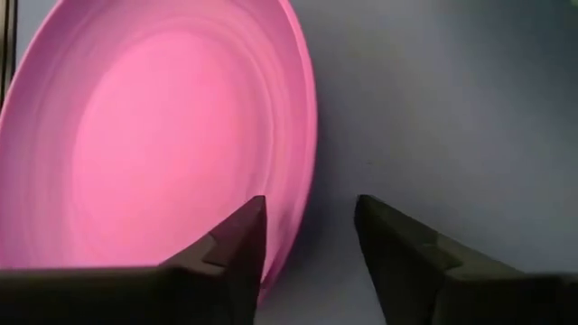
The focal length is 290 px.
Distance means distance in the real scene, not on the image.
How far from the point at (379, 110) is the point at (387, 223)?
Answer: I'd say 5.2 cm.
How far from the point at (508, 148) is the point at (222, 34)?
Answer: I'd say 12.5 cm.
How far from the point at (135, 218) is the point at (277, 30)?
Answer: I'd say 11.2 cm.
What's the distance from my viewpoint to the point at (387, 223)?
Answer: I'd say 7.9 cm.
Which has the larger depth value, the point at (379, 110) or the point at (135, 218)?
Answer: The point at (135, 218), I'd say.
